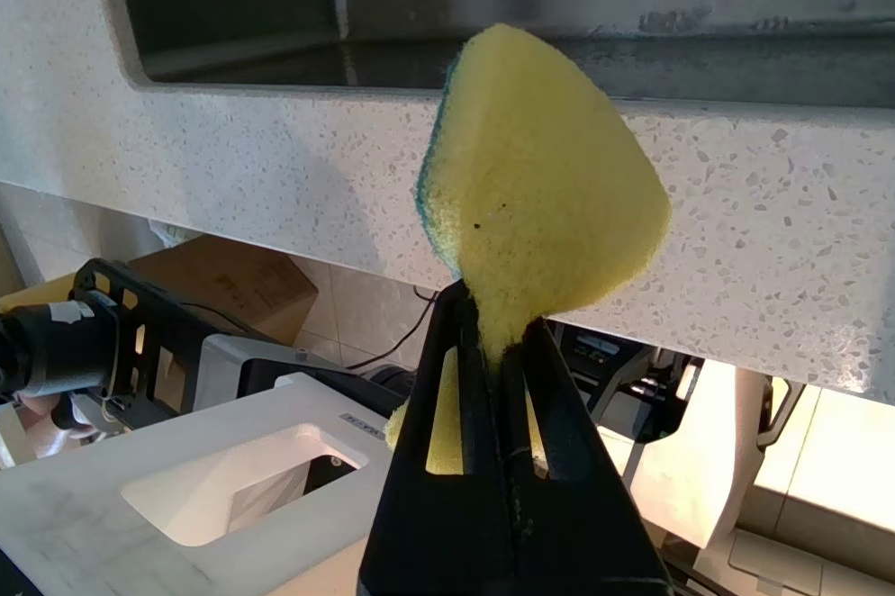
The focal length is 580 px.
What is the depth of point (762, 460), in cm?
92.5
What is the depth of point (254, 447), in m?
0.373
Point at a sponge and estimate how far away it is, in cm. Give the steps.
Location: (541, 199)
Endpoints: (430, 237), (619, 115)
Span in the image = √((619 - 430)² + (237 - 115)²) = 225 px
Actual span ≈ 5.2 cm
Depth = focal length × actual span / span in the image = 580 × 5.2 / 225 = 13.4 cm
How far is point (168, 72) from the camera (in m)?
0.431
